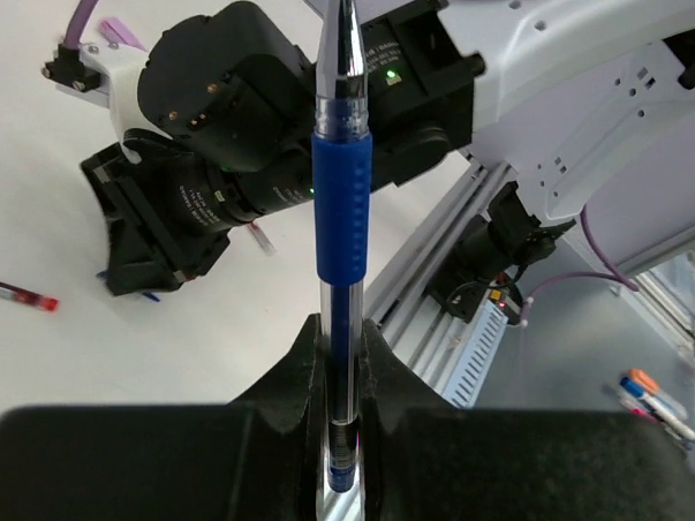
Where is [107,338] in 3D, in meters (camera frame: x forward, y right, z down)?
(0.341, -0.183, 0.059)

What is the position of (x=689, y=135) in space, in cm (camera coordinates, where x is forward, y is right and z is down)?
(66.0, 51.0, -18.7)

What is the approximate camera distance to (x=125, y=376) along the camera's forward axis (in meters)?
0.334

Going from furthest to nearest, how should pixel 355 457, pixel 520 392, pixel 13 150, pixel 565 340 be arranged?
pixel 565 340 → pixel 520 392 → pixel 13 150 → pixel 355 457

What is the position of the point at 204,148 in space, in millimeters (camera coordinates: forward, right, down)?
(206, -65, -51)

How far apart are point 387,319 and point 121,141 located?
31.8cm

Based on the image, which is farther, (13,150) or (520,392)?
(520,392)

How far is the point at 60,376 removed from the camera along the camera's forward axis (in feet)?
1.028

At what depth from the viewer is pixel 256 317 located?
0.414 metres

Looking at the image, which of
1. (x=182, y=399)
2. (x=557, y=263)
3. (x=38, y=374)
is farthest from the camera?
(x=557, y=263)

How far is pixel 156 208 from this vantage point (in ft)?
0.910

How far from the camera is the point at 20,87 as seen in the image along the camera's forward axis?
0.412 meters

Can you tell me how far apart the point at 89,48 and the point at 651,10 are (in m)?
0.309

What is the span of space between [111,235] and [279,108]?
0.570 feet

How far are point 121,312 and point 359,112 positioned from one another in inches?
13.45

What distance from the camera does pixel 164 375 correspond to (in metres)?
0.348

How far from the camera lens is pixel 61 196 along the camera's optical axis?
0.379m

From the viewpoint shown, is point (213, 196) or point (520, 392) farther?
point (520, 392)

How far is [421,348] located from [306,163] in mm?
310

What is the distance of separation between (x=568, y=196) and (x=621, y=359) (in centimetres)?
39.7

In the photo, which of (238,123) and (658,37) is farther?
(658,37)

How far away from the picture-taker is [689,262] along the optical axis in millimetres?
1053

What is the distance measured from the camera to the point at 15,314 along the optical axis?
319 millimetres
